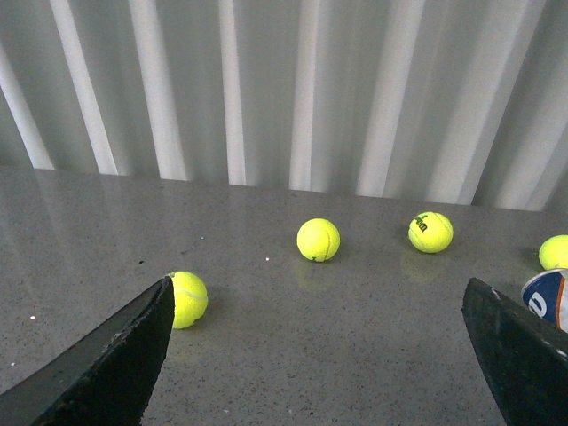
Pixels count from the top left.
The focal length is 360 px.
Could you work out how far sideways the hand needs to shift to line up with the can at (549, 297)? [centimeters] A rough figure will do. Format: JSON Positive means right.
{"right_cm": 30}

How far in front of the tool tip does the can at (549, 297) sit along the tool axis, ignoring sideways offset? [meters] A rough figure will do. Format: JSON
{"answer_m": 0.22}

